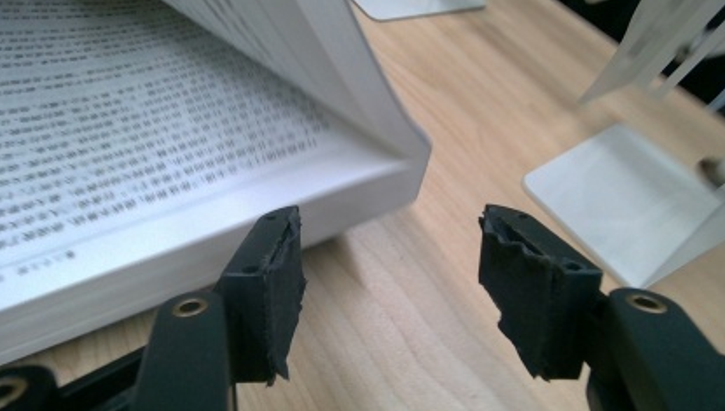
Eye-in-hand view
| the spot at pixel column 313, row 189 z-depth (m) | 0.135 |
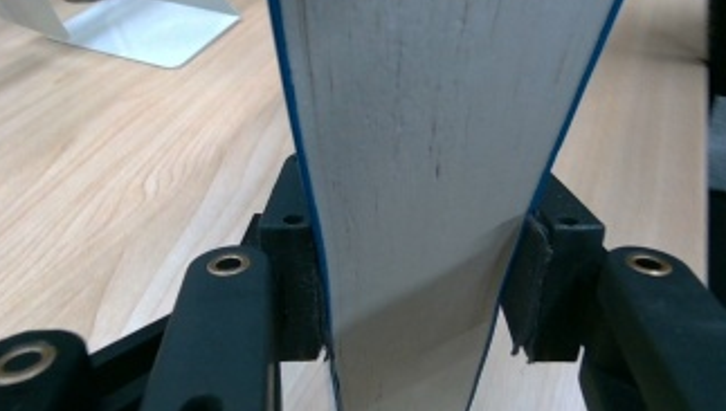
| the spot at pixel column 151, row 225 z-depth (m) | 0.254 |
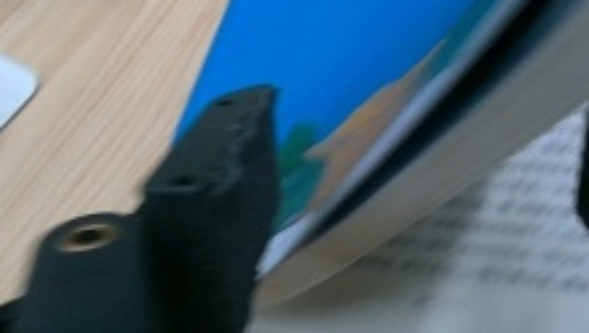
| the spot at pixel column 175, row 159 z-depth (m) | 0.086 |
